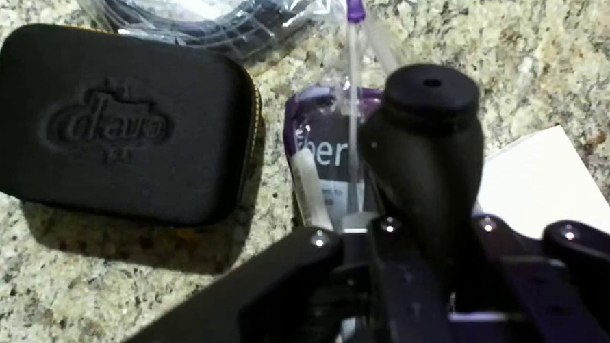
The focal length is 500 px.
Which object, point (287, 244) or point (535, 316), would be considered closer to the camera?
point (535, 316)

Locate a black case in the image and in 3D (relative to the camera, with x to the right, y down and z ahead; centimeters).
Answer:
(114, 124), at (-9.7, -2.4, 25.8)

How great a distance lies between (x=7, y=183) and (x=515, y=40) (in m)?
0.313

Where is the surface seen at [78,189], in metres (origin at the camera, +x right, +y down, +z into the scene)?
(-0.114, 0.009, 0.257)

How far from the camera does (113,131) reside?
258mm

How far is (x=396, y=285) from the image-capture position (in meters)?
0.097

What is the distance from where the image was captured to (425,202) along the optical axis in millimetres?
124

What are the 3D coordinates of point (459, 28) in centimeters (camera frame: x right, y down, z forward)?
(10.2, -9.5, 32.8)

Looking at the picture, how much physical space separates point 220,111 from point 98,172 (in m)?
0.069

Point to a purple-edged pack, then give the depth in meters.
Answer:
[324, 137], 0.219 meters

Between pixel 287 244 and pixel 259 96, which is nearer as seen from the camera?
pixel 287 244

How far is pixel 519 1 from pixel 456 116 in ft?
0.847

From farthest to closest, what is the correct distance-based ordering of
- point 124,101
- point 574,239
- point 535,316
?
point 124,101 > point 574,239 > point 535,316

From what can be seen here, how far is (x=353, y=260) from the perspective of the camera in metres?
0.107

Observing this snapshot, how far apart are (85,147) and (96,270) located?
0.090 metres

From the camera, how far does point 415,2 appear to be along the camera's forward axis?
0.328 metres

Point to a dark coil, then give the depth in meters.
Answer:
(189, 24), 0.294 meters

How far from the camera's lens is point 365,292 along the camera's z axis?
0.311 feet

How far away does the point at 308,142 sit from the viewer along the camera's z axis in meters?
0.220

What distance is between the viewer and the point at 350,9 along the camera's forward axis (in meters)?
0.182
